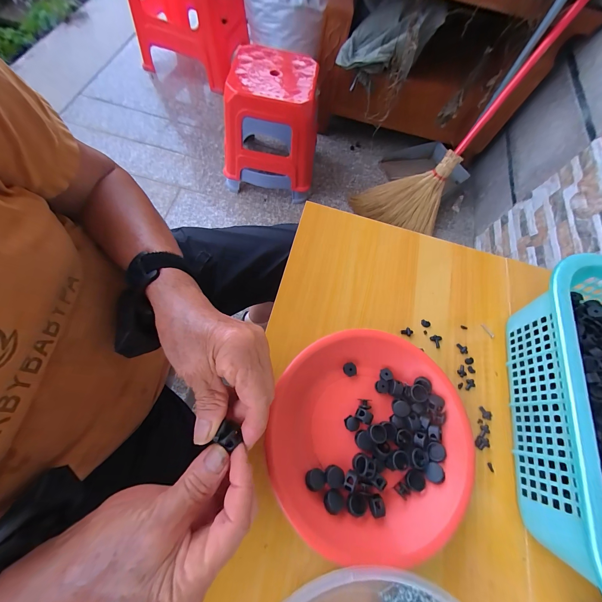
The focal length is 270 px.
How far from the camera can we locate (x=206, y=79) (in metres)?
1.178

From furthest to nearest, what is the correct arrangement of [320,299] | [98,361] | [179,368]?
[320,299]
[98,361]
[179,368]

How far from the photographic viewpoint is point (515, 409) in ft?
0.934

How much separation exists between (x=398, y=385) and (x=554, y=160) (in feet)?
3.073

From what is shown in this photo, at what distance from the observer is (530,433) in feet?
0.841

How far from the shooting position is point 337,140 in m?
1.142

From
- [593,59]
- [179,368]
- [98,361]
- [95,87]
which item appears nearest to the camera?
[179,368]

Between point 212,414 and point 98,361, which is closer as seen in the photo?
point 212,414

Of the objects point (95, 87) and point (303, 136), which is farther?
point (95, 87)

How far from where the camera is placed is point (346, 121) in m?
1.070

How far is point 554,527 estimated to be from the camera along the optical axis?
0.219 m

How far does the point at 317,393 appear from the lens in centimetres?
27.8

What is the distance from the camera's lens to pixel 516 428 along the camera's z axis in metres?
0.274

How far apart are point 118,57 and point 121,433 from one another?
5.027ft

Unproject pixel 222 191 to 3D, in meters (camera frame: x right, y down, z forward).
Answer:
(-0.284, -0.399, 0.962)

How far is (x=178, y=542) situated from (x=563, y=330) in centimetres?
34.4

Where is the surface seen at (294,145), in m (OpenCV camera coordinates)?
(-0.019, -0.479, 0.814)

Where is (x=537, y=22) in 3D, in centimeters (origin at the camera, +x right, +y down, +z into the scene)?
(62.8, -73.7, 70.2)

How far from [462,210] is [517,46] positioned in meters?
0.496

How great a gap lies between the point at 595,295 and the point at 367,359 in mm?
260

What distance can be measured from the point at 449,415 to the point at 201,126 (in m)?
1.291

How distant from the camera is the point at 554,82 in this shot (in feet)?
2.775

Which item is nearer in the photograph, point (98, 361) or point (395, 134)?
point (98, 361)
